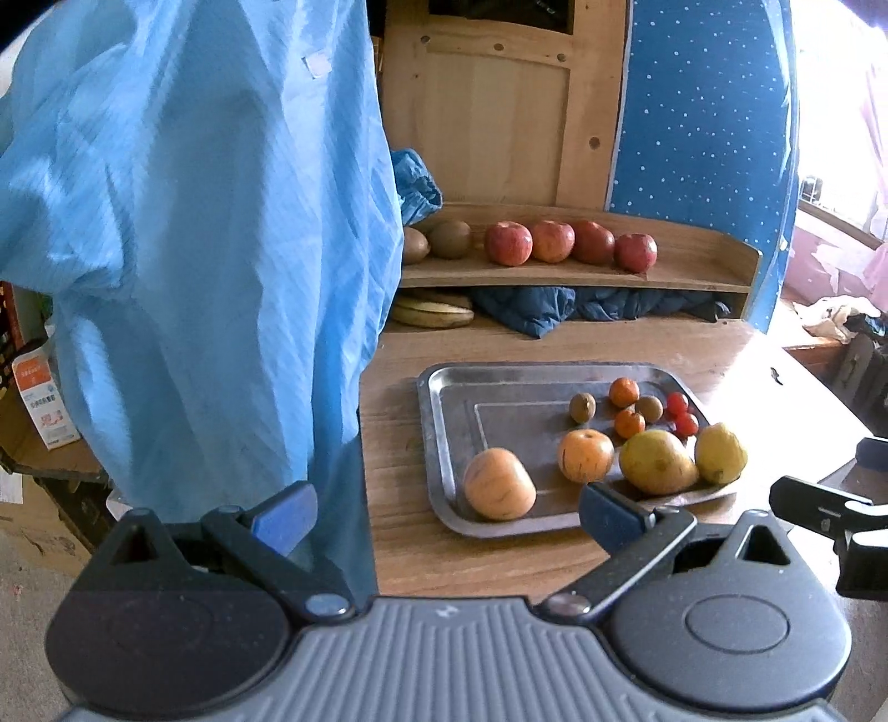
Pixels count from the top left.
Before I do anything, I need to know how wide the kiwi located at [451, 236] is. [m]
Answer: 0.055 meters
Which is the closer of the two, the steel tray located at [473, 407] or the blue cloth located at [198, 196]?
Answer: the blue cloth
